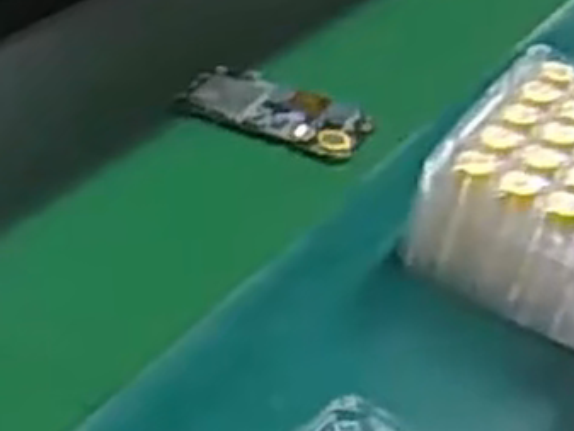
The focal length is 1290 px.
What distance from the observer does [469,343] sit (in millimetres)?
676

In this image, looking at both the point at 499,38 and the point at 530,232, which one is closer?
the point at 530,232

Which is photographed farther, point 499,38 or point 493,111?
point 499,38

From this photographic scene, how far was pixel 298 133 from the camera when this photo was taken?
83.1 cm

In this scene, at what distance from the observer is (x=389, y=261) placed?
0.706 meters

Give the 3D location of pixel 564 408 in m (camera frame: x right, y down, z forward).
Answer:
(0.137, 0.095, 0.650)

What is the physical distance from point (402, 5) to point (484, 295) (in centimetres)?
44.9

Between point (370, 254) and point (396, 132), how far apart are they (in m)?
0.168

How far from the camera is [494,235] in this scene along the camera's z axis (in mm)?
678

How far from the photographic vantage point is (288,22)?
1.058 m

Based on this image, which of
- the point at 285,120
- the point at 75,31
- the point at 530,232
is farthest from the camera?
the point at 75,31

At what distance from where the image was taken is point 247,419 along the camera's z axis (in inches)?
23.53

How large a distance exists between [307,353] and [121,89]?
37.6 centimetres

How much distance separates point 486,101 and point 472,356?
15.8cm

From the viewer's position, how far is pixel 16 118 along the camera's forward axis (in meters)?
0.921

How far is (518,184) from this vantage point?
2.186 ft

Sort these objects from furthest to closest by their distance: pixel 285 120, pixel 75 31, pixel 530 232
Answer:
1. pixel 75 31
2. pixel 285 120
3. pixel 530 232

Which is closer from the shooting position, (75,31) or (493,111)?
(493,111)

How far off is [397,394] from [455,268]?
3.85 inches

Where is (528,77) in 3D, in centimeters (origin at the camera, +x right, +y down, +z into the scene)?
(14.3, -8.2, 76.2)

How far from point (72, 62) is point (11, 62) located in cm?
4.5

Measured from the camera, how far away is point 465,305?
2.284ft

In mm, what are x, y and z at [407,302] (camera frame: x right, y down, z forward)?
(64, 45, 685)
